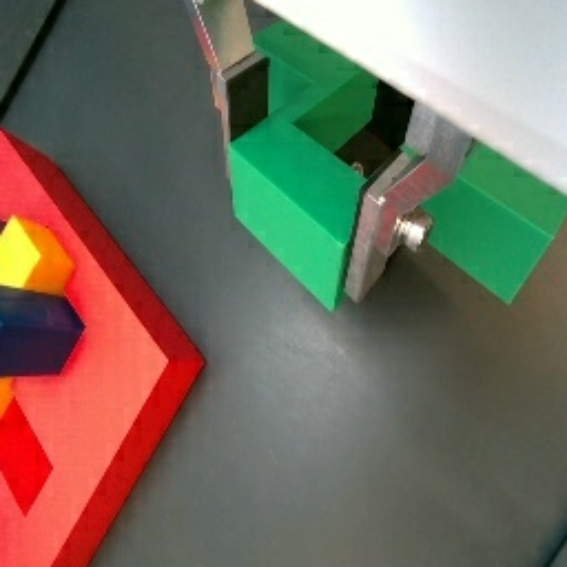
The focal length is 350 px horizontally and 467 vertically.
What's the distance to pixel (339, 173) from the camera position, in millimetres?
144 mm
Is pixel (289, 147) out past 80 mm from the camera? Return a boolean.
true
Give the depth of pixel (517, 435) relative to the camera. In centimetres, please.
20.8 cm
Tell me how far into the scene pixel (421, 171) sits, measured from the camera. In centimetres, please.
10.1 cm
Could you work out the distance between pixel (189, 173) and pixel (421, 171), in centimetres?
23.3 cm
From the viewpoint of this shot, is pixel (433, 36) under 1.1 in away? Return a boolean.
false
